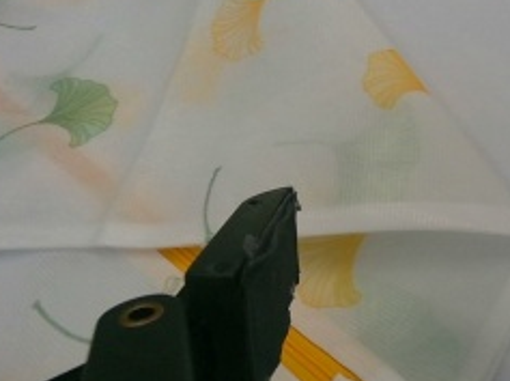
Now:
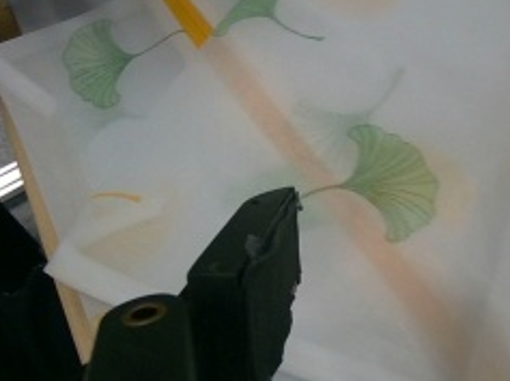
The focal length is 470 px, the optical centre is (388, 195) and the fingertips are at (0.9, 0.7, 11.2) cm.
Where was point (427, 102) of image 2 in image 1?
[116, 53]
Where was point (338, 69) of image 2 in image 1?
[46, 46]
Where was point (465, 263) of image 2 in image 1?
[130, 147]
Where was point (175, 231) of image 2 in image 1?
out of view
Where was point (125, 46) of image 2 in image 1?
out of view
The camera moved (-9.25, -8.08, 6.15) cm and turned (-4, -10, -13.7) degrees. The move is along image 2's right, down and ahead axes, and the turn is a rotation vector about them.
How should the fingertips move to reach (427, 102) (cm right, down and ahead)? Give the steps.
In image 1: (116, 53)
Lens distortion: small
Without the rotation = (116, 53) rotated by (4, 10, 13.7) degrees = (252, -20)
Shift in x = 252 - 427 = -175 px
Pixels from centre = 252 - 388 = -136 px
Depth = (focal length * move right - pixels from centre * move ahead) / shift = (470 * (-9.25) - (-136) * 6.15) / (-175) = (-4347.5 - (-836.4)) / (-175) = -3511.1 / (-175) = 20.1 cm
Right of the camera = (x - centre x) * depth / focal length = (427 - 388) * 20.1 / 470 = 1.7 cm
Down from the camera = (y - centre y) * depth / focal length = (102 - 195) * 20.1 / 470 = -4.0 cm
From the fingertips = (right, down, depth) - fingertips = (1.7, -4.0, 20.1) - (0.9, 0.7, 11.2) = (0.8, -4.7, 8.9) cm
If I closed now, would that point be between the fingertips? no
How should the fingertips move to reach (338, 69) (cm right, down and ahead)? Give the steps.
In image 1: (46, 46)
Lens distortion: small
Without the rotation = (46, 46) rotated by (4, 10, 13.7) degrees = (194, -38)
Shift in x = 194 - 338 = -144 px
Pixels from centre = 194 - 388 = -194 px
Depth = (focal length * move right - pixels from centre * move ahead) / shift = (470 * (-9.25) - (-194) * 6.15) / (-144) = (-4347.5 - (-1193.1)) / (-144) = -3154.4 / (-144) = 21.9 cm
Right of the camera = (x - centre x) * depth / focal length = (338 - 388) * 21.9 / 470 = -2.3 cm
Down from the camera = (y - centre y) * depth / focal length = (69 - 195) * 21.9 / 470 = -5.9 cm
From the fingertips = (right, down, depth) - fingertips = (-2.3, -5.9, 21.9) - (0.9, 0.7, 11.2) = (-3.2, -6.6, 10.7) cm
If I closed now, would that point be between the fingertips? no
